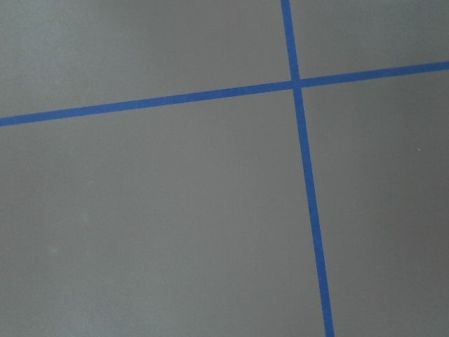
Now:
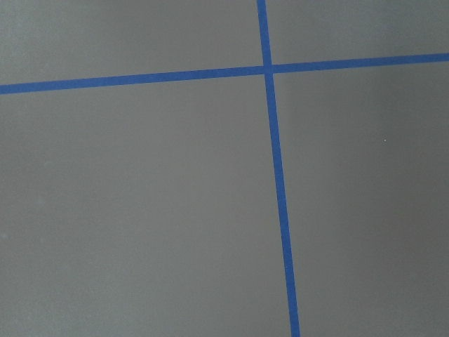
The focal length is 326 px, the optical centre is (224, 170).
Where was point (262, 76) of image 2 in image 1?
[291, 90]
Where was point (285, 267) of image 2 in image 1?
[319, 278]
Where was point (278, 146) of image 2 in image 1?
[309, 159]
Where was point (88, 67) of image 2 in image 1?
[125, 91]
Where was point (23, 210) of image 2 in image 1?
[70, 227]
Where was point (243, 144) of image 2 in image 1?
[273, 159]
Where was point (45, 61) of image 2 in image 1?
[85, 87]
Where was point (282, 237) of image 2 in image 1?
[315, 249]
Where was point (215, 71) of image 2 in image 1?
[244, 89]
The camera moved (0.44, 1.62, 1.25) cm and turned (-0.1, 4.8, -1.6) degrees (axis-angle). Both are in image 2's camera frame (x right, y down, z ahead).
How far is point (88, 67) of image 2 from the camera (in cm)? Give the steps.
Same point in image 1: (125, 91)
Lens distortion: small
Without the rotation = (125, 91) rotated by (0.1, -4.8, 1.6) degrees = (97, 85)
Parallax in y = 85 - 67 = 18 px
Pixels from centre = 85 - 170 = -85 px
Depth = (focal length * move down - pixels from centre * move ahead) / parallax = (326 * 1.62 - (-85) * 1.25) / 18 = (528.12 - (-106.25)) / 18 = 634.37 / 18 = 35.2 cm
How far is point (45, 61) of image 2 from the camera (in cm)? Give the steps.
Same point in image 1: (85, 87)
Lens distortion: small
Without the rotation = (85, 87) rotated by (0.1, -4.8, 1.6) degrees = (54, 79)
Parallax in y = 79 - 61 = 18 px
Pixels from centre = 79 - 170 = -91 px
Depth = (focal length * move down - pixels from centre * move ahead) / parallax = (326 * 1.62 - (-91) * 1.25) / 18 = (528.12 - (-113.75)) / 18 = 641.87 / 18 = 35.7 cm
